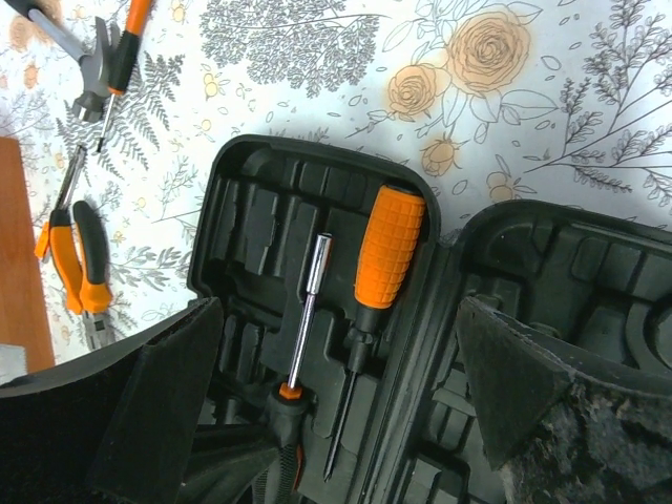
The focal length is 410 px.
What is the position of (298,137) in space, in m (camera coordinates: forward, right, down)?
(0.255, -0.025, -0.074)

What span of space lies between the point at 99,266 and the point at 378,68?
0.270 meters

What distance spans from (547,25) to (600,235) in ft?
0.336

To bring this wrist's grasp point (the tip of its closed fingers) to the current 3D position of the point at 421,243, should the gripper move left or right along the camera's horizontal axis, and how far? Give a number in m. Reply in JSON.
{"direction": "right", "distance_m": 0.041}

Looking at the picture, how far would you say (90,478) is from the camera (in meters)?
0.073

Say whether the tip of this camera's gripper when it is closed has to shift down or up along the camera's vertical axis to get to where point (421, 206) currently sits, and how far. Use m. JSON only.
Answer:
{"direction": "up", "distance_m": 0.043}

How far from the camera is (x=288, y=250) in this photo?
236 millimetres

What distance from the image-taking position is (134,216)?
1.071ft

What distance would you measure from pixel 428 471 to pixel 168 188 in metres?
0.258

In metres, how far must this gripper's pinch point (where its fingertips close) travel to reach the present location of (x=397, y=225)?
0.064

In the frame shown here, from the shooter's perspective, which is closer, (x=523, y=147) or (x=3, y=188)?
(x=523, y=147)

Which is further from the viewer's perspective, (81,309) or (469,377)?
(81,309)

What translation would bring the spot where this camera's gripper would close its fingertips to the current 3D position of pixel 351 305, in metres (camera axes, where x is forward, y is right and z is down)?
(0.075, 0.007, 0.008)

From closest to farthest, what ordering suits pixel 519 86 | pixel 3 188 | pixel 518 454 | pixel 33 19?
pixel 518 454, pixel 519 86, pixel 33 19, pixel 3 188

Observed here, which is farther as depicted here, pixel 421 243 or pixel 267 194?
pixel 267 194

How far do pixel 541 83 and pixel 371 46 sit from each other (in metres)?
0.092

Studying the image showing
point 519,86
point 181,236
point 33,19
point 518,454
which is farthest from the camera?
point 33,19

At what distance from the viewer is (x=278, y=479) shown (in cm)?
24.4

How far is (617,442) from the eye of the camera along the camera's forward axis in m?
0.062

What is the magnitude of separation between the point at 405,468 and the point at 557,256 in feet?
0.447

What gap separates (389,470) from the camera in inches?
8.79

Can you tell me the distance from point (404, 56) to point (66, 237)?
31.8 cm

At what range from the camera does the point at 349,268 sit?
0.223 metres

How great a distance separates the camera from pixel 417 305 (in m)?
0.205

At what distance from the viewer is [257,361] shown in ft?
0.842

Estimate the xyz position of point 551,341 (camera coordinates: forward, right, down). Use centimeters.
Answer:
(10.0, 5.2, 2.1)

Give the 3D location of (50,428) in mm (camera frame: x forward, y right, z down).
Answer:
(62, -44, 26)
